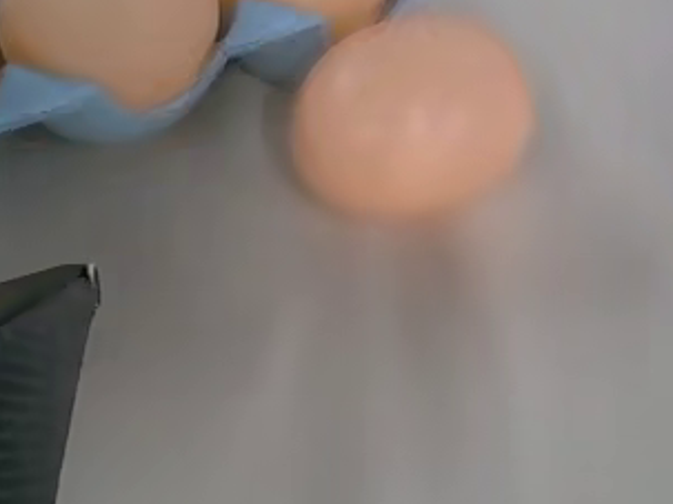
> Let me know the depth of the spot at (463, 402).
0.161 meters
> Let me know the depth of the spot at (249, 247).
0.178 meters
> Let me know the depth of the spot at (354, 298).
0.173 meters
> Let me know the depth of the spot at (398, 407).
0.159 meters
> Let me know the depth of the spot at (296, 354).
0.164 meters
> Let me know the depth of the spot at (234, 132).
0.199 meters
